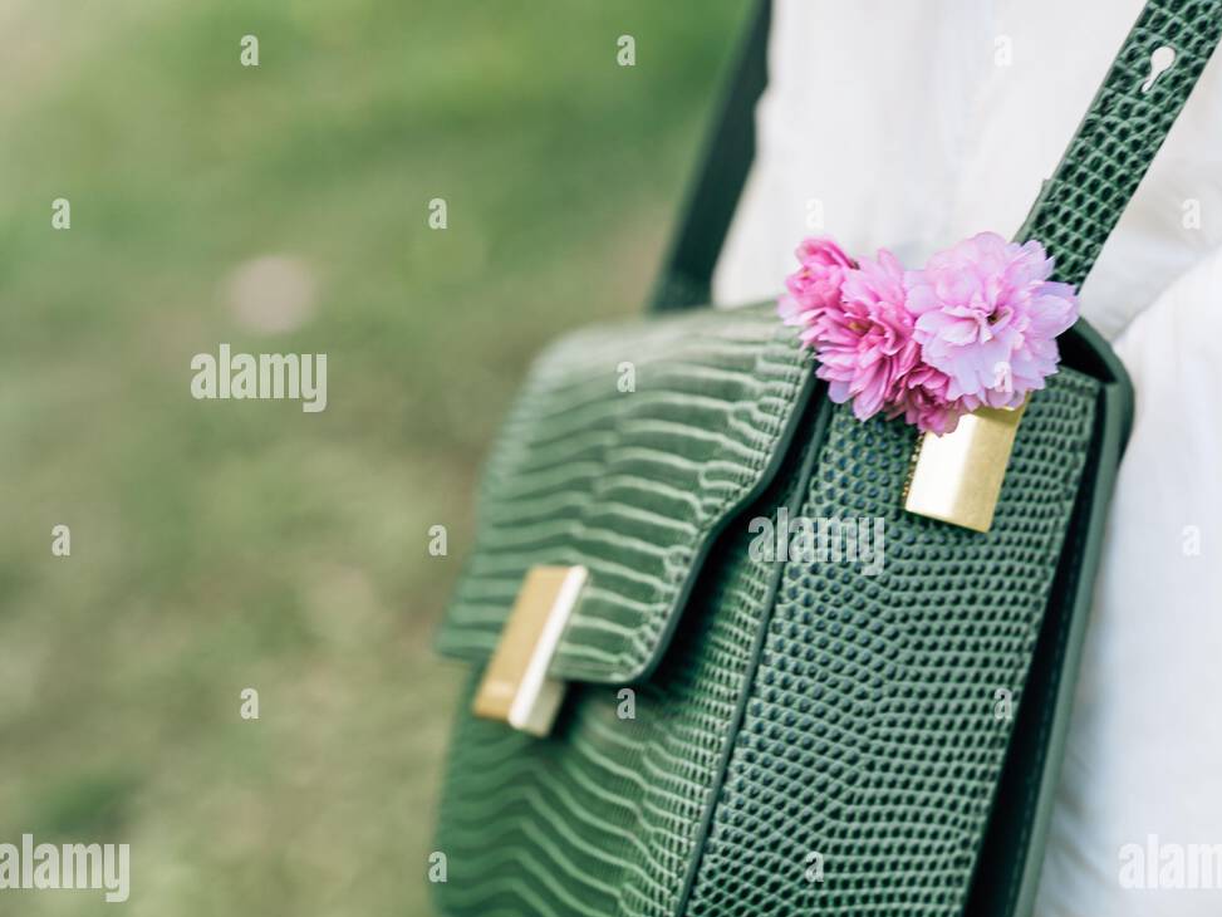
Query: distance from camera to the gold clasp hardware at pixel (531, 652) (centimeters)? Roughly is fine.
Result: 56 centimeters
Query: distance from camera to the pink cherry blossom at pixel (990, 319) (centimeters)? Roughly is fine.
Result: 46 centimeters
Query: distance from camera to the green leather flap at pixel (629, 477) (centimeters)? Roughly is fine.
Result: 56 centimeters
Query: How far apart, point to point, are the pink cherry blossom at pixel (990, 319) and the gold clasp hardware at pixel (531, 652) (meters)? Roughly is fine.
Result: 0.16 meters
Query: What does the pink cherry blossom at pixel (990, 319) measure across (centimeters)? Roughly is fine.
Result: 4 centimeters
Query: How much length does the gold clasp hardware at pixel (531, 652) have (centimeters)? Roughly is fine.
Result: 4 centimeters
